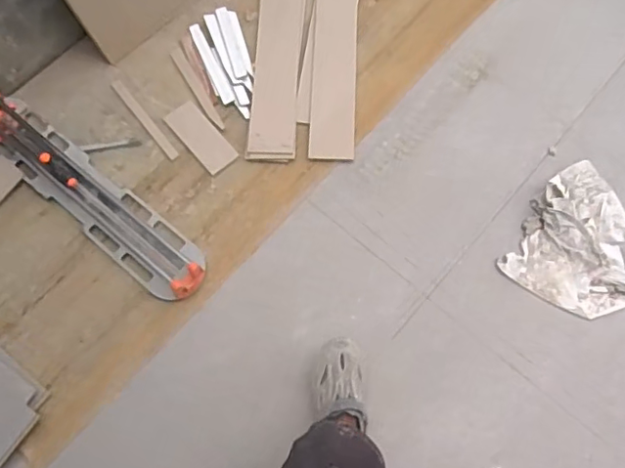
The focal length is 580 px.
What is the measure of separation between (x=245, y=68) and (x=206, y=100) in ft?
0.406

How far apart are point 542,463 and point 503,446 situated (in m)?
0.085

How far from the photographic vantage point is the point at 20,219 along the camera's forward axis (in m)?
1.318

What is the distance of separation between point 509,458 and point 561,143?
0.723 metres

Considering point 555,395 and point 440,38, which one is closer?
point 555,395

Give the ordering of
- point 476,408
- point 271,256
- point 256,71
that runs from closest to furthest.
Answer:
point 476,408 < point 271,256 < point 256,71

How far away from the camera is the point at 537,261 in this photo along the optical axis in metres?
1.252

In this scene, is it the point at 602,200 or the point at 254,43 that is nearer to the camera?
the point at 602,200

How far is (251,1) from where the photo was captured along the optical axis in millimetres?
1507

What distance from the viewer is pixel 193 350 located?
4.063 feet

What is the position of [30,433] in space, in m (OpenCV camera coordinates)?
(-0.551, 0.390, 1.168)

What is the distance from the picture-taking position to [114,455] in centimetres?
118.5

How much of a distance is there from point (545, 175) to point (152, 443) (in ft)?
3.377

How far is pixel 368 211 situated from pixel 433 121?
276 millimetres

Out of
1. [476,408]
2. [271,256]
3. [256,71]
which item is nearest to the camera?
[476,408]

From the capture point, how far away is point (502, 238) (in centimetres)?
128.5

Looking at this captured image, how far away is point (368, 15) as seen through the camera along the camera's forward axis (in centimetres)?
149.2

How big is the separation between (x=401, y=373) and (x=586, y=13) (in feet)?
3.437

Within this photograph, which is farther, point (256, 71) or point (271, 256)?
point (256, 71)

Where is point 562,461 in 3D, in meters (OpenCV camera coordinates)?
(0.506, 0.460, 1.168)

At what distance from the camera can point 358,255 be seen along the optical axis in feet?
4.227

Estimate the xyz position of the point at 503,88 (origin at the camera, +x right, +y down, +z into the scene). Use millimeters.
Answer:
(468, -358, 1402)

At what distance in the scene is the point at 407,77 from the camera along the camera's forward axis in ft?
4.669
